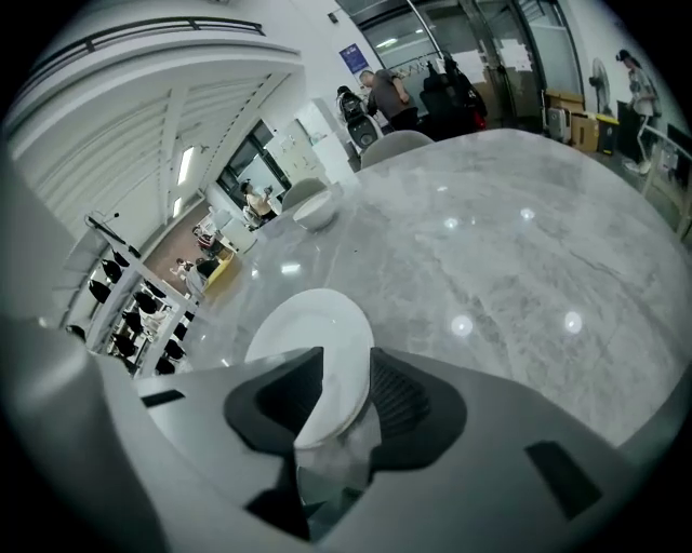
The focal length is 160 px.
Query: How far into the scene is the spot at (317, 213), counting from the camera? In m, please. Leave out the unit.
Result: 0.308
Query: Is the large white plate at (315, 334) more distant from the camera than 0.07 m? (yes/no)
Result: Yes.
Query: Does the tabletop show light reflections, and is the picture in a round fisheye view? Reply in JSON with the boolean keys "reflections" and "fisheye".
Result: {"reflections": true, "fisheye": true}
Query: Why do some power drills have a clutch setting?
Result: The clutch limits the turning force so that screws aren't overdriven or stripped.
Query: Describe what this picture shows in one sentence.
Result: A gripper with dark fingertips is at a white plate on a shiny grey table, with a white bowl farther back and several people in a large indoor room behind.
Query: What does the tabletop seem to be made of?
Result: It seems to be made of polished grey marble or a similar stone-like material.
